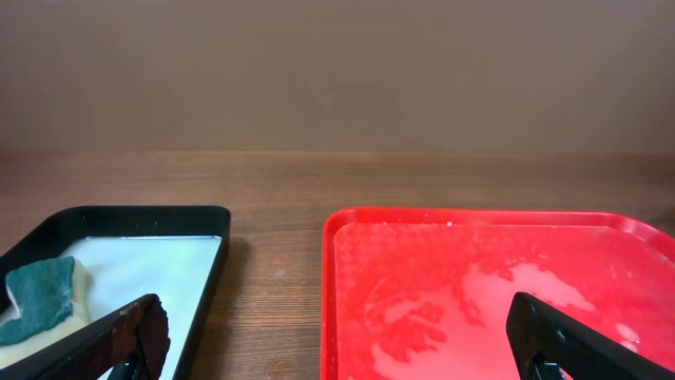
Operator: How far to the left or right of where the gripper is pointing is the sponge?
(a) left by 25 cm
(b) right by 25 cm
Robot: a
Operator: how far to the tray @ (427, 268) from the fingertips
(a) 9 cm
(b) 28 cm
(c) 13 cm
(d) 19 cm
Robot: b
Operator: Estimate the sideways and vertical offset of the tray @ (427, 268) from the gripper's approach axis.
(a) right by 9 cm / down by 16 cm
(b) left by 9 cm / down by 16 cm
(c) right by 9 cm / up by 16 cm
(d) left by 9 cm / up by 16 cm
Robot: a
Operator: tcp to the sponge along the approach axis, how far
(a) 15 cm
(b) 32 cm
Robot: a
